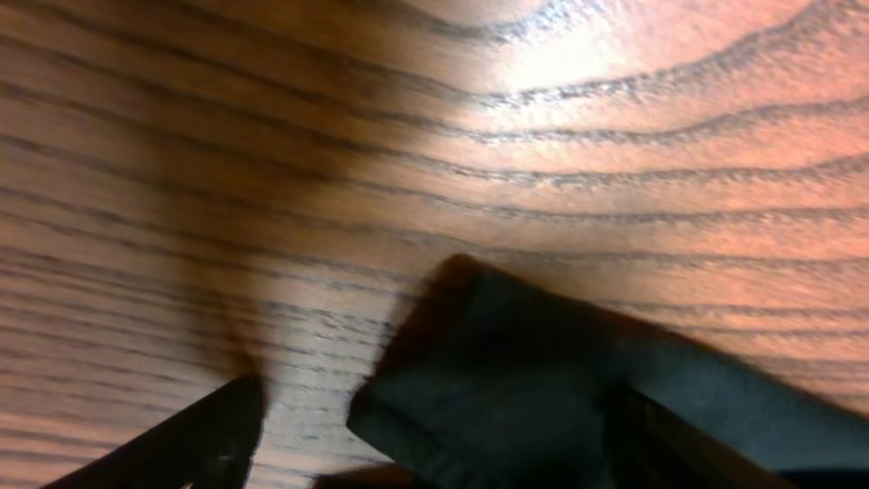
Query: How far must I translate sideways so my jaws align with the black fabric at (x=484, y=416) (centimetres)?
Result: 1.2 cm to the right or so.
